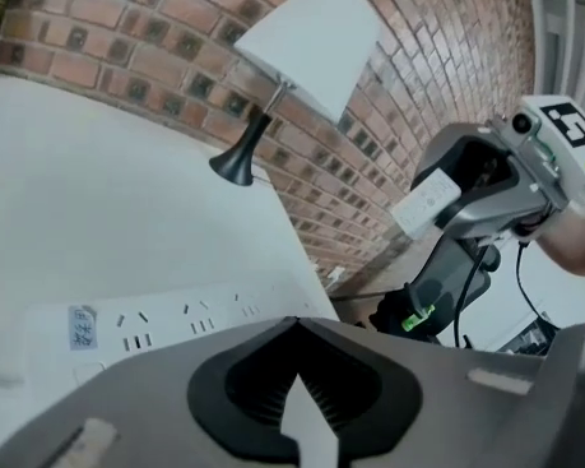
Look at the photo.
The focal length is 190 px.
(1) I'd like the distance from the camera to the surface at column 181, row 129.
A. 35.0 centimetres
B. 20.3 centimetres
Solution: A. 35.0 centimetres
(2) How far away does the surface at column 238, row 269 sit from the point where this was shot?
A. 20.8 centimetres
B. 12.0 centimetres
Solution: A. 20.8 centimetres
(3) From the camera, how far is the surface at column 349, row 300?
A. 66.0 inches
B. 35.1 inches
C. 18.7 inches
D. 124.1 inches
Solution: A. 66.0 inches
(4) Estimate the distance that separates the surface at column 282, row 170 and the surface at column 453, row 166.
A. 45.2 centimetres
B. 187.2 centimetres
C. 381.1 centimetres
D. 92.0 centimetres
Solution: A. 45.2 centimetres
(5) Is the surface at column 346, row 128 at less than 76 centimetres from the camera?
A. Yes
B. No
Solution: A. Yes
